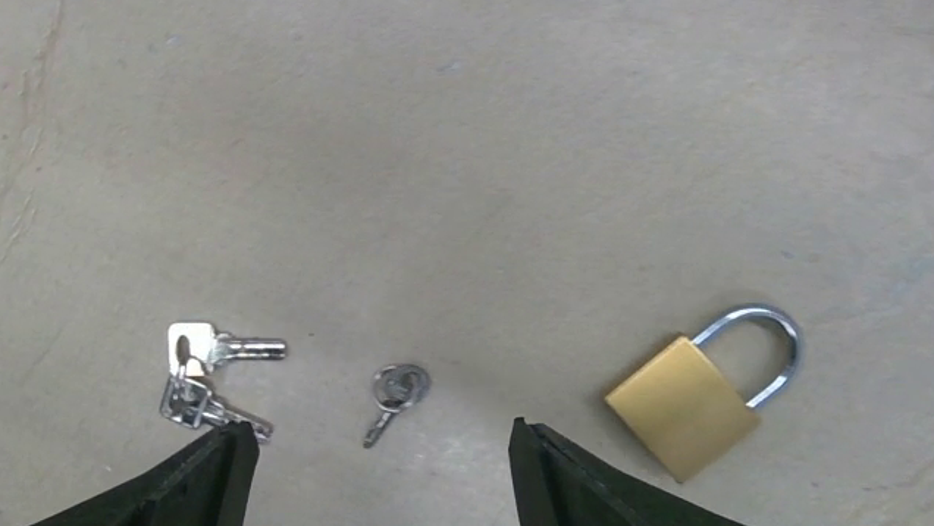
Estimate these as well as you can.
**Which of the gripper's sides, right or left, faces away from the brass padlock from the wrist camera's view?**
Left.

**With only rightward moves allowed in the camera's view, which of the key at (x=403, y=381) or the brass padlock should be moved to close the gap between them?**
The key.

